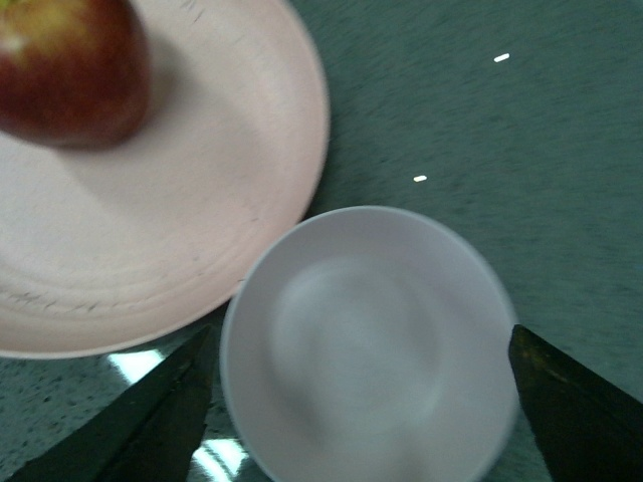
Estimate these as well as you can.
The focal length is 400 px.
Prompt: Is the apple @ x=74, y=55 farther from the right or left edge of the photo?
Response: right

Prompt: If we cropped this photo down to only its left half, would the part of the plate @ x=128, y=240 still be in it?
Response: yes

